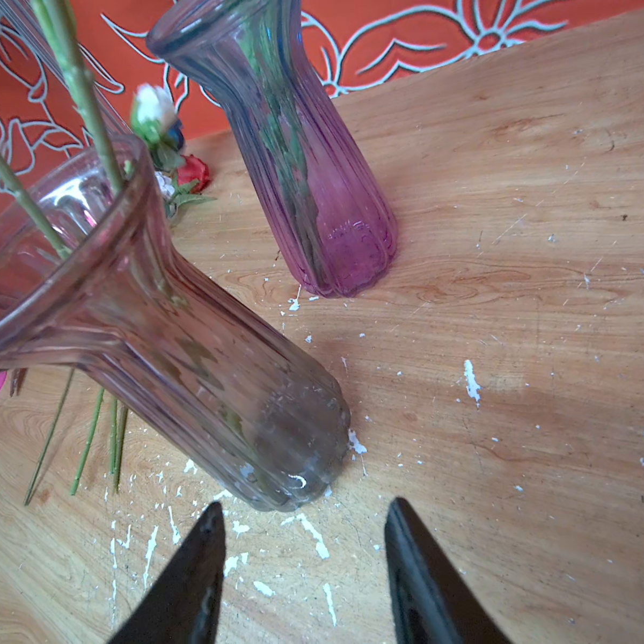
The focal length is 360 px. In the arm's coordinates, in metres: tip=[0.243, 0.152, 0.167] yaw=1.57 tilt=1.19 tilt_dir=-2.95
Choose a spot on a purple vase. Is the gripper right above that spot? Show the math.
Purple vase: at (232, 43)
Going straight down, the gripper lands at: (428, 578)
Gap right in the picture ≈ -0.018 m
Gap up in the picture ≈ 0.196 m
Picture right, in the arm's axes = (cos(yaw), sin(yaw)) = (cos(1.57), sin(1.57)) = (0.001, 1.000)
Picture up, in the arm's axes = (-sin(yaw), cos(yaw)) = (-1.000, 0.001)
Move = gap right × picture right + gap up × picture up = -0.018 × (0.001, 1.000) + 0.196 × (-1.000, 0.001) = (-0.196, -0.018) m
New position = tip + move = (0.243, 0.152) + (-0.196, -0.018) = (0.047, 0.134) m
Distance to move = √((-0.196)² + (-0.018)²) = 0.197 m
Lined up (within 0.02 m)? 0.197 ≥ 0.02, so no
